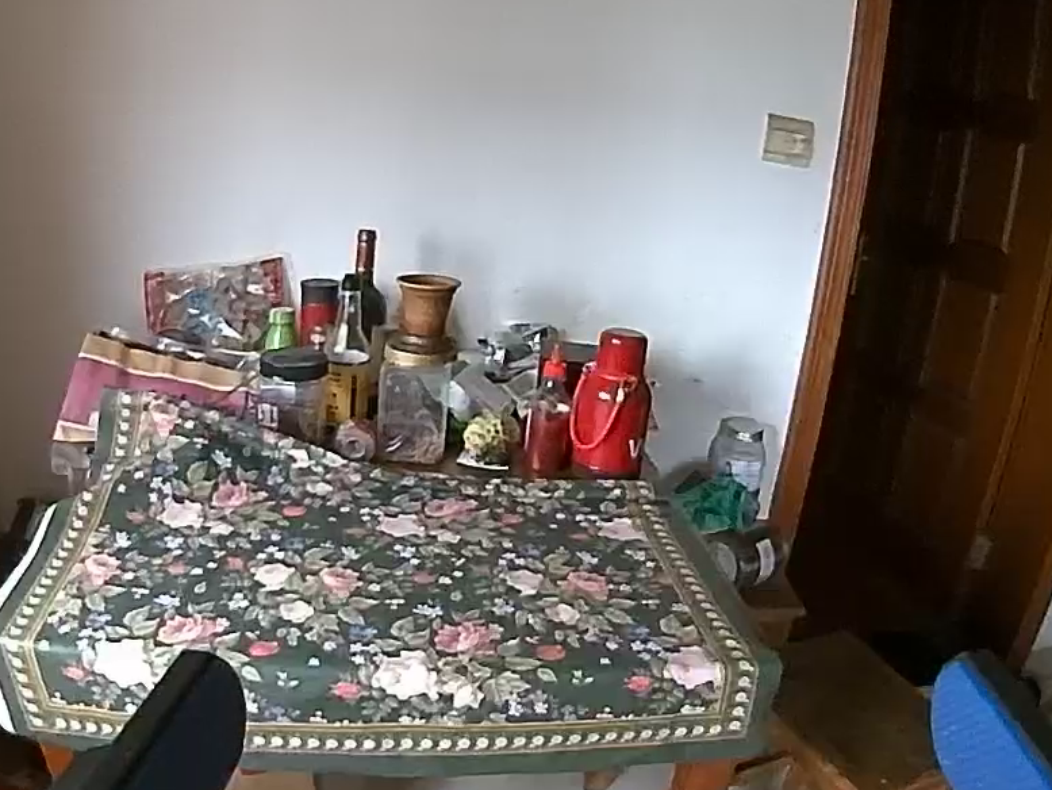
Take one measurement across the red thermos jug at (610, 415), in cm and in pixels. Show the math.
True size ≈ 19.5 cm
Opposite edges: (600, 475), (625, 329)
Size in pixels = √((625 - 600)² + (475 - 329)²) = 148 px
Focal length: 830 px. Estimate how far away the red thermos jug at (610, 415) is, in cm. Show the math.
Distance from the camera = focal length · true size / size in pixels = 830 · 19.5 / 148 = 109.4 cm
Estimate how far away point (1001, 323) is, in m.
1.96
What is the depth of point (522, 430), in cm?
116.3
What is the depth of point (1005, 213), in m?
1.91
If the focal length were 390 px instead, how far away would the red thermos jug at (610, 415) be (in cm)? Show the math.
Distance from the camera = focal length · true size / size in pixels = 390 · 19.5 / 148 = 51.4 cm
